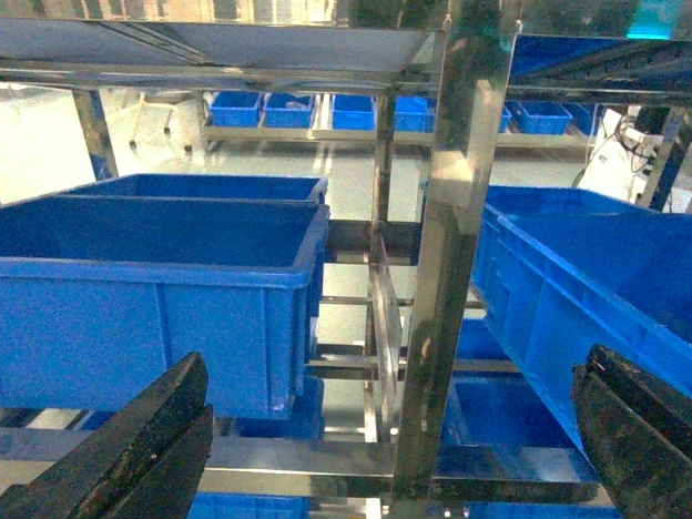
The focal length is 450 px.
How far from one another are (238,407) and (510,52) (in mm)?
401

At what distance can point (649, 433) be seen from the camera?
7.9cm

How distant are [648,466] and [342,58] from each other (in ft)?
1.49

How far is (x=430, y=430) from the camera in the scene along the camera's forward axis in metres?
0.38

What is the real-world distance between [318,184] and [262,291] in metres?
0.58

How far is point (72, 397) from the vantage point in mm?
476

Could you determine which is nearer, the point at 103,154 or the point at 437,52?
the point at 437,52

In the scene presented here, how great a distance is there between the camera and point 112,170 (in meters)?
1.07

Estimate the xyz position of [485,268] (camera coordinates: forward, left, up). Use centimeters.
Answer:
(67.7, -21.1, -1.4)

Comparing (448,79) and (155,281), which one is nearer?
(448,79)

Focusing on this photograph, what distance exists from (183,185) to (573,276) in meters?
0.88

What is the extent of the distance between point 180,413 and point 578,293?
1.397ft

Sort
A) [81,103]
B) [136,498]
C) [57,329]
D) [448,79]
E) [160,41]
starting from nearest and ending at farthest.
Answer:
1. [136,498]
2. [448,79]
3. [160,41]
4. [57,329]
5. [81,103]

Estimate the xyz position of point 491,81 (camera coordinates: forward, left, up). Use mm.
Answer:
(238, -77, 95)

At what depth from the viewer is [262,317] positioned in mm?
421

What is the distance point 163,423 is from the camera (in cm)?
7.9

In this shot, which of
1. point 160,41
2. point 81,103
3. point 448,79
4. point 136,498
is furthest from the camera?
point 81,103

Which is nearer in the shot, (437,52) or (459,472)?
(437,52)

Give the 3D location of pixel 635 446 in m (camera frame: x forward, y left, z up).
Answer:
(0.082, -0.054, -0.035)

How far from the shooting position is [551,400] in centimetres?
47.4

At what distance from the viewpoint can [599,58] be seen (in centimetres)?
39.5

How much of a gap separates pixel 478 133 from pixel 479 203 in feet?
0.14

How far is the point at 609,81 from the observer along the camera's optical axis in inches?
22.74
